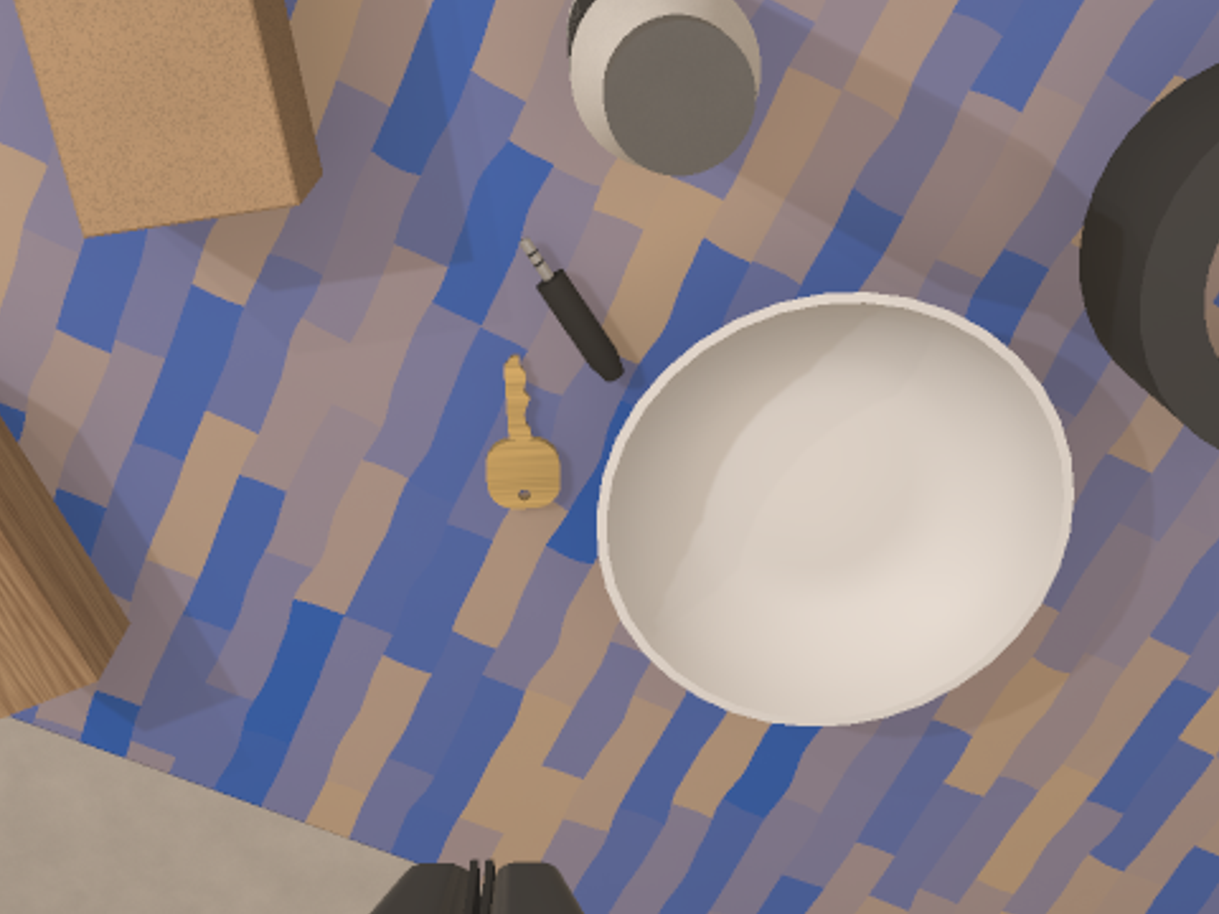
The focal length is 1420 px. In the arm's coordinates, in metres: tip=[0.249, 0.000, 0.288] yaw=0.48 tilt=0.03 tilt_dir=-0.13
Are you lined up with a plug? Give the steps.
Plug: pixel (575, 316)
Spot straight below the gripper: (527, 233)
Error right in the picture ≈ 0.014 m
Error up in the picture ≈ -0.023 m
Picture right, in the arm's axes = (cos(yaw), sin(yaw)) = (cos(0.48), sin(0.48)) = (0.887, 0.462)
Picture up, in the arm's axes = (-sin(yaw), cos(yaw)) = (-0.462, 0.887)
Move = error right × picture right + error up × picture up = 0.014 × (0.887, 0.462) + (-0.023) × (-0.462, 0.887) = (0.023, -0.014) m
Goal = tip + move = (0.249, 0.000) + (0.023, -0.014) = (0.272, -0.014) m
Distance to move = √(0.023² + (-0.014)²) = 0.027 m
Lined up (within 0.02 m)? 0.027 ≥ 0.02, so no
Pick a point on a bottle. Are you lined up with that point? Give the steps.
Bottle: pixel (664, 64)
Spot straight below the gripper: (527, 233)
Error right in the picture ≈ 0.031 m
Error up in the picture ≈ 0.062 m
Picture right, in the arm's axes = (cos(yaw), sin(yaw)) = (cos(0.48), sin(0.48)) = (0.887, 0.462)
Picture up, in the arm's axes = (-sin(yaw), cos(yaw)) = (-0.462, 0.887)
Move = error right × picture right + error up × picture up = 0.031 × (0.887, 0.462) + 0.062 × (-0.462, 0.887) = (-0.001, 0.069) m
Goal = tip + move = (0.249, 0.000) + (-0.001, 0.069) = (0.248, 0.069) m
Distance to move = √((-0.001)² + 0.069²) = 0.069 m
Lined up (within 0.02 m)? 0.069 ≥ 0.02, so no
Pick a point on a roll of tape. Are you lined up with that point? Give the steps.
Roll of tape: pixel (1179, 227)
Spot straight below the gripper: (527, 233)
Error right in the picture ≈ 0.172 m
Error up in the picture ≈ 0.008 m
Picture right, in the arm's axes = (cos(yaw), sin(yaw)) = (cos(0.48), sin(0.48)) = (0.887, 0.462)
Picture up, in the arm's axes = (-sin(yaw), cos(yaw)) = (-0.462, 0.887)
Move = error right × picture right + error up × picture up = 0.172 × (0.887, 0.462) + 0.008 × (-0.462, 0.887) = (0.149, 0.087) m
Goal = tip + move = (0.249, 0.000) + (0.149, 0.087) = (0.398, 0.087) m
Distance to move = √(0.149² + 0.087²) = 0.173 m
Lined up (within 0.02 m)? 0.173 ≥ 0.02, so no
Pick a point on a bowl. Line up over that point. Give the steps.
Bowl: pixel (834, 509)
Spot straight below the gripper: (527, 233)
Error right in the picture ≈ 0.095 m
Error up in the picture ≈ -0.091 m
Picture right, in the arm's axes = (cos(yaw), sin(yaw)) = (cos(0.48), sin(0.48)) = (0.887, 0.462)
Picture up, in the arm's axes = (-sin(yaw), cos(yaw)) = (-0.462, 0.887)
Move = error right × picture right + error up × picture up = 0.095 × (0.887, 0.462) + (-0.091) × (-0.462, 0.887) = (0.126, -0.037) m
Goal = tip + move = (0.249, 0.000) + (0.126, -0.037) = (0.375, -0.037) m
Distance to move = √(0.126² + (-0.037)²) = 0.131 m
Already lined up (within 0.02 m)? 0.131 ≥ 0.02, so no
